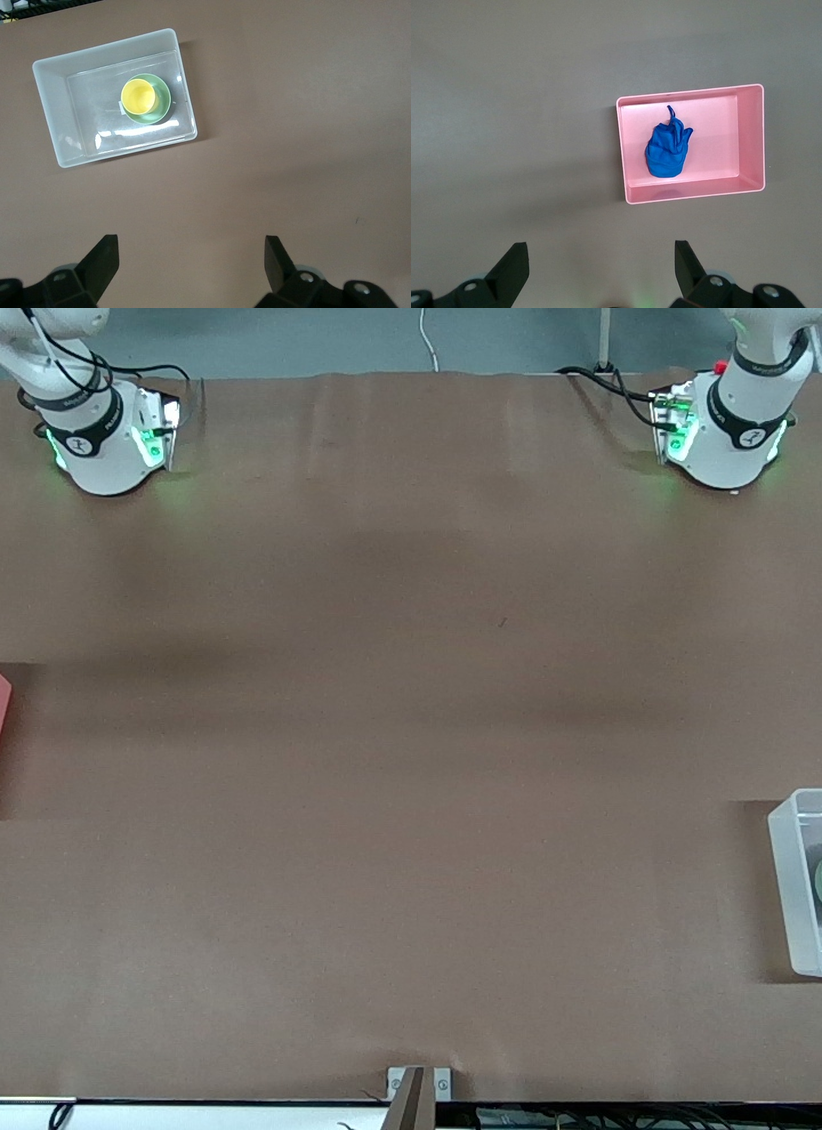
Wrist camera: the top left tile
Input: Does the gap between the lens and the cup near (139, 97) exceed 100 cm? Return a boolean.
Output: False
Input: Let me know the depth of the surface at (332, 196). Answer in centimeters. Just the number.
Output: 64.4
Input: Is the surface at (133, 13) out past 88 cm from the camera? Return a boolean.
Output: False
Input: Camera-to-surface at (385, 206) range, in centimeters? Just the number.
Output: 64.4
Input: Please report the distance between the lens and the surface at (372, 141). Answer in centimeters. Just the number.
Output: 63.0
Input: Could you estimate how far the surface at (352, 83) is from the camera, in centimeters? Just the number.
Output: 61.9
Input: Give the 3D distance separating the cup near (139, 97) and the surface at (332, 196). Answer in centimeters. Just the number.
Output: 54.2
